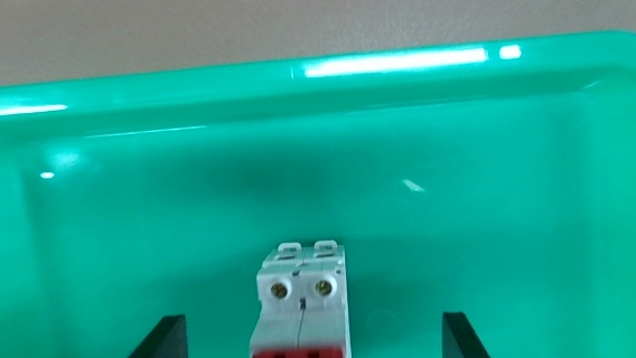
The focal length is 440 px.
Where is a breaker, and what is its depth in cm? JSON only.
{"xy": [301, 340], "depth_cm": 15.5}
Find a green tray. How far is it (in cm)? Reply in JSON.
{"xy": [486, 172], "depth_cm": 20.9}
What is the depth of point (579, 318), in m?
0.217
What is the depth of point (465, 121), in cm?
20.7
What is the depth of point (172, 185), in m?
0.211
